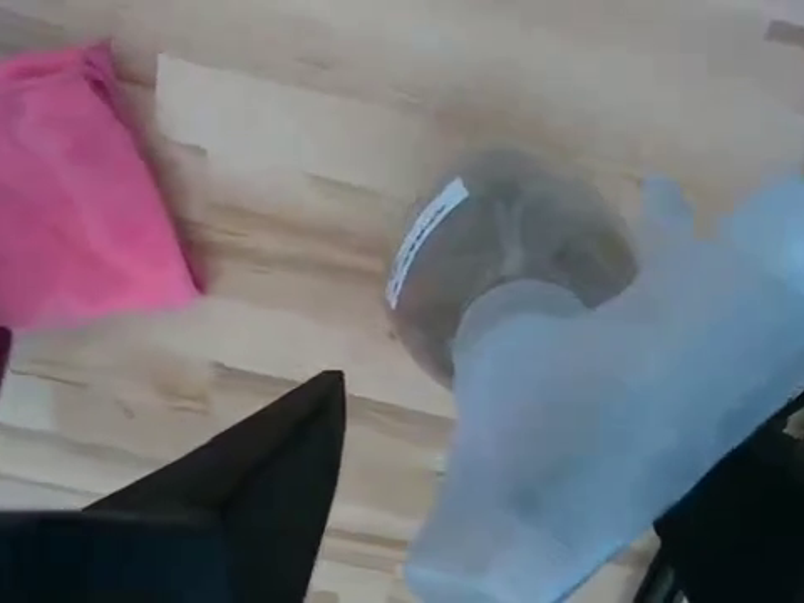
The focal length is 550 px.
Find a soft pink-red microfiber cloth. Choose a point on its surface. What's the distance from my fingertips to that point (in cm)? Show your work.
Where the fingertips would meet: pixel (487, 397), depth ≈ 10.9 cm
Soft pink-red microfiber cloth: pixel (49, 245), depth ≈ 31.8 cm
Ahead = object depth - fingertip depth = 31.8 - 10.9 = 20.9 cm
Right of the fingertips ≈ -23.7 cm
Down from the fingertips ≈ -5.3 cm
Straight-line distance = √(ahead² + right² + down²) = √(20.9² + (-23.7)² + (-5.3)²) = 32.0 cm
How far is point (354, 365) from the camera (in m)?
0.350
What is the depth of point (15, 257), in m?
0.322
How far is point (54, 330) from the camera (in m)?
0.350
